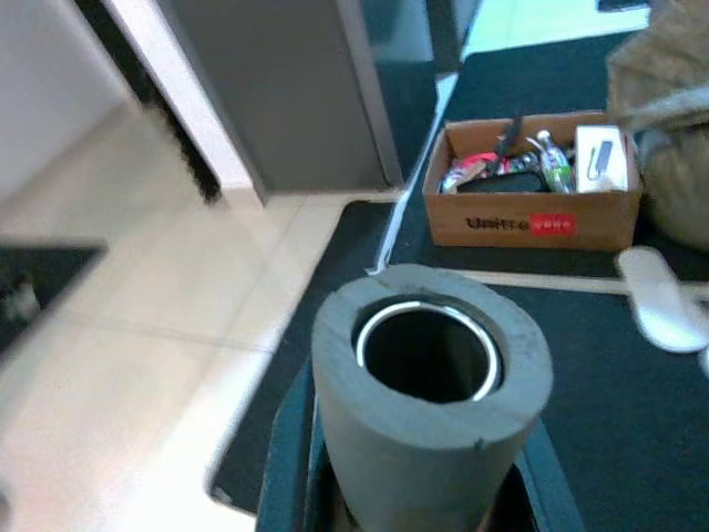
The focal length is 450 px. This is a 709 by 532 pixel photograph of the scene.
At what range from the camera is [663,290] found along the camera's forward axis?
2.928ft

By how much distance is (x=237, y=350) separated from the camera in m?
1.119

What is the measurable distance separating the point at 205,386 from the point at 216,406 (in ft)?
0.233

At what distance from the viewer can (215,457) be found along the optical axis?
3.066 feet

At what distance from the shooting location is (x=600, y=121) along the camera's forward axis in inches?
42.42

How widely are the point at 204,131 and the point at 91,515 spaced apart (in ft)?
3.423

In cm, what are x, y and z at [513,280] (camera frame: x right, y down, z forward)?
(35.7, 4.8, 101.7)

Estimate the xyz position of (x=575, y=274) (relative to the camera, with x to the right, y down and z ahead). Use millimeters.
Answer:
(480, 32, 981)

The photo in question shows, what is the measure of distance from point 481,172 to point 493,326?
1.155 meters

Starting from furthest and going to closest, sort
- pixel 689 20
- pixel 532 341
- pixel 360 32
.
pixel 360 32 > pixel 689 20 > pixel 532 341

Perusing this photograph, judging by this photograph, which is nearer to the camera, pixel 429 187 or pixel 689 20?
pixel 689 20

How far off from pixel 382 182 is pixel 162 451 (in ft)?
3.032

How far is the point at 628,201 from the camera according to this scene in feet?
2.925

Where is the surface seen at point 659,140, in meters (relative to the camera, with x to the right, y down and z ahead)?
(0.592, -0.232, 0.874)

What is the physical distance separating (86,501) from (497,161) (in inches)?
48.08

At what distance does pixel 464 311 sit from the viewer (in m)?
0.067

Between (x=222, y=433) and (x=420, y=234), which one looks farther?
(x=420, y=234)

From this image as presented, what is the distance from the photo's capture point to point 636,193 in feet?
2.877

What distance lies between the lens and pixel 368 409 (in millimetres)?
76

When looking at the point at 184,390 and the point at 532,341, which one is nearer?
the point at 532,341

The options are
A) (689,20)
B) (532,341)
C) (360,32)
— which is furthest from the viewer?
(360,32)

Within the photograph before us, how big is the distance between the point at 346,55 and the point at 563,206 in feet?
2.057

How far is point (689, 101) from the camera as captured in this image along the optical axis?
30.58 inches
